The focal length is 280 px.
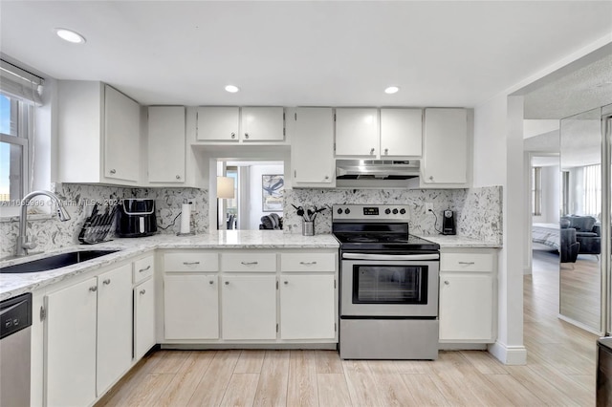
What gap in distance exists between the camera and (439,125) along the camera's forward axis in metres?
2.62

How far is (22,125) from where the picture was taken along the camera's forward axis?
1.96 m

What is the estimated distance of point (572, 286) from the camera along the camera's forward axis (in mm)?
2850

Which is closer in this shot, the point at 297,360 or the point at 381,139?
the point at 297,360

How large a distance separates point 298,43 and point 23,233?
2038mm

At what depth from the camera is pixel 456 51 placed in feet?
5.50

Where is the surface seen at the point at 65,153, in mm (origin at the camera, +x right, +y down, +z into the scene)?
(-1823, -380, 2096)

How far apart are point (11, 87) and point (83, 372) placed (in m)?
1.83

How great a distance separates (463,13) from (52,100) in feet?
8.95

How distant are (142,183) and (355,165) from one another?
2006 millimetres

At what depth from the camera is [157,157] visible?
2605 millimetres

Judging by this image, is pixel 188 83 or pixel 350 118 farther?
pixel 350 118

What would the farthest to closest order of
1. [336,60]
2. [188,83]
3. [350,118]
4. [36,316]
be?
[350,118] > [188,83] > [336,60] > [36,316]

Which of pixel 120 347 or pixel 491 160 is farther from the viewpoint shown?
pixel 491 160

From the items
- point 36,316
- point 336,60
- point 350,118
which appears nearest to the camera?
point 36,316

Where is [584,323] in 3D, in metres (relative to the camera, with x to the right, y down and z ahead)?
(2.78, 1.20, 2.76)

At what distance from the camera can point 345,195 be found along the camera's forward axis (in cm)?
292

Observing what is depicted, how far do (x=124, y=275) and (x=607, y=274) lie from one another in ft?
13.4

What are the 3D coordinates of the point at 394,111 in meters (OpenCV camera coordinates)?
(0.83, -0.87, 2.61)

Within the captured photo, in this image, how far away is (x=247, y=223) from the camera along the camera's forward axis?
679cm

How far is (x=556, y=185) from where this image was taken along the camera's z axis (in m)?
7.70

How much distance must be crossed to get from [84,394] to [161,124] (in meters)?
2.10

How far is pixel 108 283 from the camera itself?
172cm
